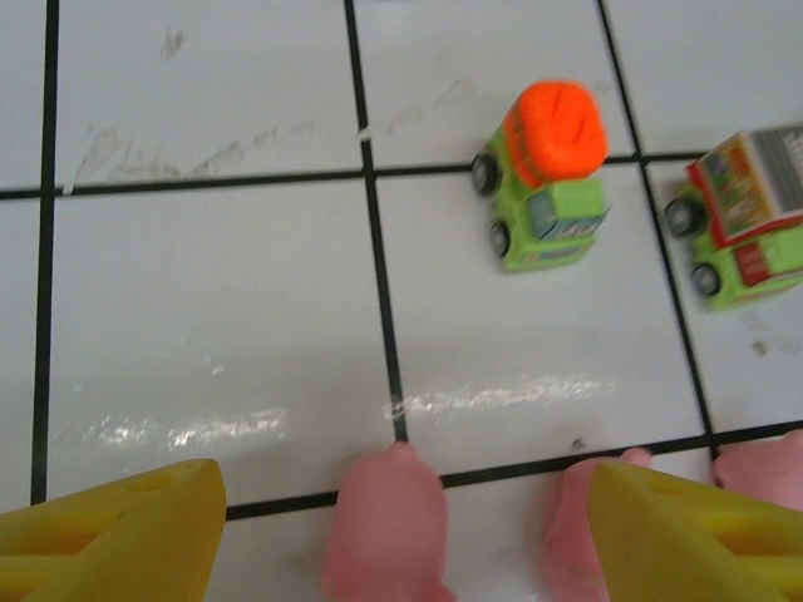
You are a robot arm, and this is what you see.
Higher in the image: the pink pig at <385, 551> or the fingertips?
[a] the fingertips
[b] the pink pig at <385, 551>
a

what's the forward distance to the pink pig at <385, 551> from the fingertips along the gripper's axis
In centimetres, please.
1.2 cm.

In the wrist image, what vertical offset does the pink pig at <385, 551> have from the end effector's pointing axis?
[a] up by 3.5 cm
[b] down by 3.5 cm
b

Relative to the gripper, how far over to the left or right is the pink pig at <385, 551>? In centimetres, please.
Left by 0.5 cm.

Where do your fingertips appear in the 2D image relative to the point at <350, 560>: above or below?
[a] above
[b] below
a

